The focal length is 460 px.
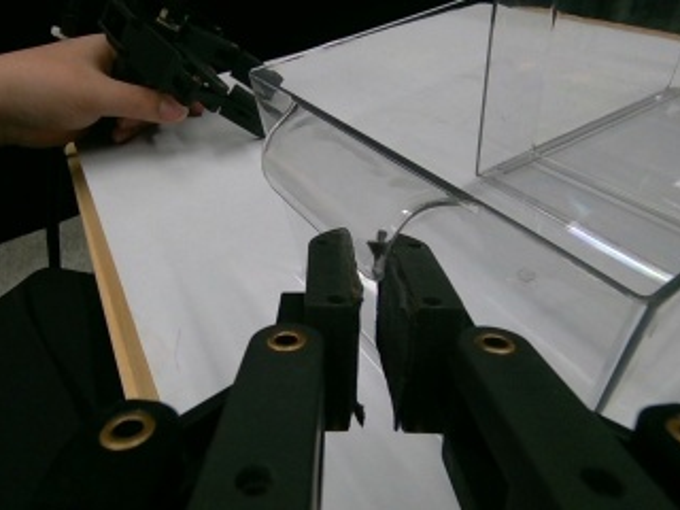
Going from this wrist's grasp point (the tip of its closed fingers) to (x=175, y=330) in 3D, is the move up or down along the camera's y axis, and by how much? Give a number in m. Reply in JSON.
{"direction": "down", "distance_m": 0.028}

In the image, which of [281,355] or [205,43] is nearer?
[281,355]

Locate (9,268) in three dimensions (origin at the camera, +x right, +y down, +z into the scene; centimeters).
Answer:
(-106.1, 4.4, 144.1)

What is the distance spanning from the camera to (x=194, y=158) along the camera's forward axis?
0.337 meters

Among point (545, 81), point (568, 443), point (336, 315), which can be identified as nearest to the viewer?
point (568, 443)

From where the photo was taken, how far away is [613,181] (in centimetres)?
26.2

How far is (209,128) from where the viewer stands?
37.5 cm

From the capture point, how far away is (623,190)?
0.842 feet

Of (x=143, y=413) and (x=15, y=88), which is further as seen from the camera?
(x=15, y=88)

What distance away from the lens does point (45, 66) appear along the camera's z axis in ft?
1.002

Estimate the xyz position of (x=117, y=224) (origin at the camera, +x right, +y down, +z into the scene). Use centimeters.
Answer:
(-13.7, -1.9, 28.0)

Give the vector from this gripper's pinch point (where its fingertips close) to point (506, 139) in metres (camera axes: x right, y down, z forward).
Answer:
(0.088, -0.072, 0.150)

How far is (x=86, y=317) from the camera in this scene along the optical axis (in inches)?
11.62

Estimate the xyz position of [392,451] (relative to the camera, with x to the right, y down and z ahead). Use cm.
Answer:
(1.8, 6.8, 16.0)

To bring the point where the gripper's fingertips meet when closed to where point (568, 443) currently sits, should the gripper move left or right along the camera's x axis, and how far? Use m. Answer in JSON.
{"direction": "right", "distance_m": 0.021}

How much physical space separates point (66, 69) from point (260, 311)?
9.19 inches

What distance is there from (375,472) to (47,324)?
0.243 metres

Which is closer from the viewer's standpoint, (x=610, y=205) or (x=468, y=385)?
(x=468, y=385)

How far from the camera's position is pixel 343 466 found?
157mm

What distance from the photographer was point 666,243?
22.5 cm

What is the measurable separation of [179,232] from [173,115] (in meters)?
0.103

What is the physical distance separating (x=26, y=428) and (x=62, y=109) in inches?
8.21

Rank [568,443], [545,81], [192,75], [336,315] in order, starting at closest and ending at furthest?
[568,443] → [336,315] → [545,81] → [192,75]

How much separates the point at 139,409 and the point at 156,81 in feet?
0.969

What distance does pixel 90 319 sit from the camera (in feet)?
0.966

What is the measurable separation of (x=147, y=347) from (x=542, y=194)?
0.221m

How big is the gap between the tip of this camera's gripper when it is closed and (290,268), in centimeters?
12.7
